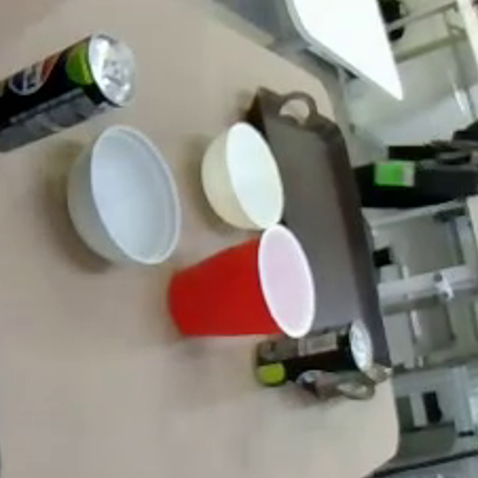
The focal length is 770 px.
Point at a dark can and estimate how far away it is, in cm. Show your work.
Pixel: (81, 83)
Opposite edges: (42, 62), (73, 125)
Apparent span = √((73 − 42)² + (125 − 62)²) = 70 px
Actual span ≈ 4.8 cm
Distance = focal length × actual span / apparent span = 770 × 4.8 / 70 = 52.8 cm
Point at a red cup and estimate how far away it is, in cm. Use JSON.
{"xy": [250, 290], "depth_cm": 62.4}
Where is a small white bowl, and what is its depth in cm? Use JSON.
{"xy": [123, 191], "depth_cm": 63.3}
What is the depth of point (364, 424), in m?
1.019
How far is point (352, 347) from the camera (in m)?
0.745
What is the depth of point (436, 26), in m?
3.868
